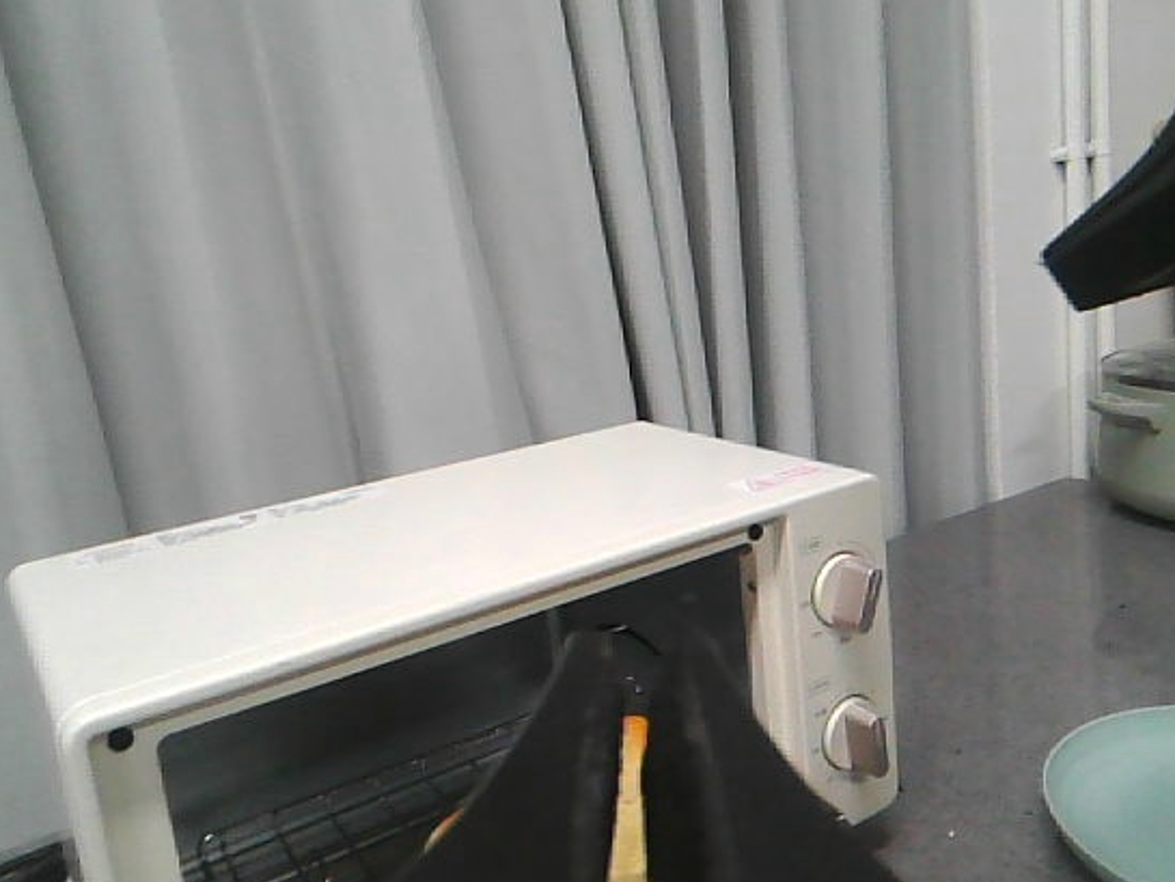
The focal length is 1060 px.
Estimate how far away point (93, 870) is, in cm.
33.0
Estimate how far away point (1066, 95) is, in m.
1.081
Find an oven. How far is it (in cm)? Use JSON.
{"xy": [283, 684], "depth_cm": 36.1}
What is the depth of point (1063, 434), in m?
1.155
